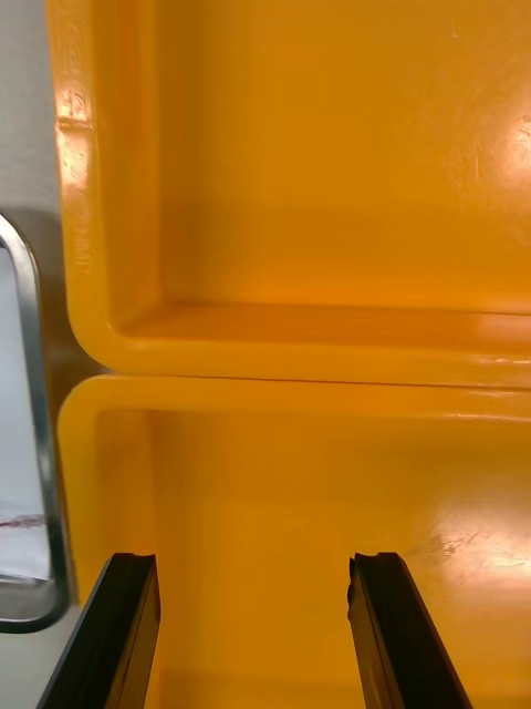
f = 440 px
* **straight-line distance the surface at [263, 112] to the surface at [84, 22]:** 87 mm
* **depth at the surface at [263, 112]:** 209 mm
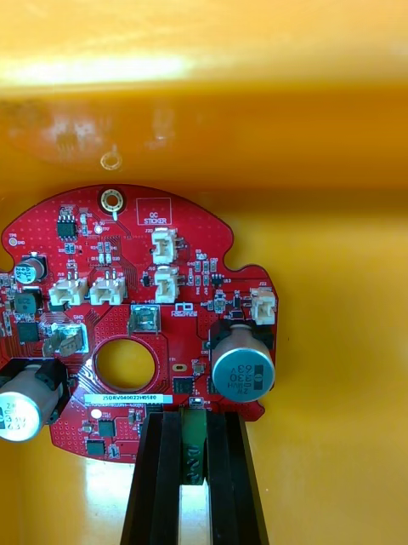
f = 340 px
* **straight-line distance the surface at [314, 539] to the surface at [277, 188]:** 117 mm
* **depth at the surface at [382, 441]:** 105 mm
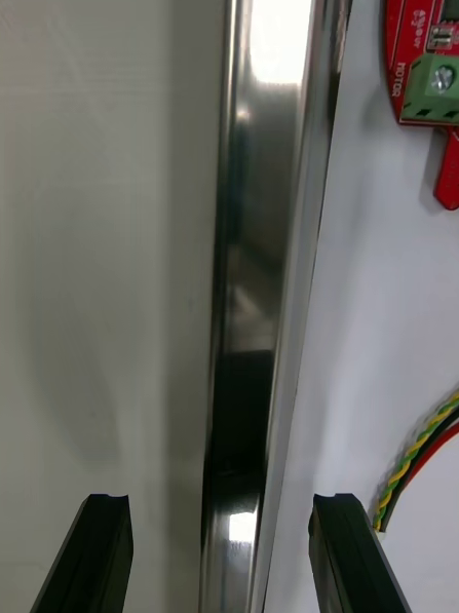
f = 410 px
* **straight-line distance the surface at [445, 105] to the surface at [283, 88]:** 38 mm
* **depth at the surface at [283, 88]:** 54 mm
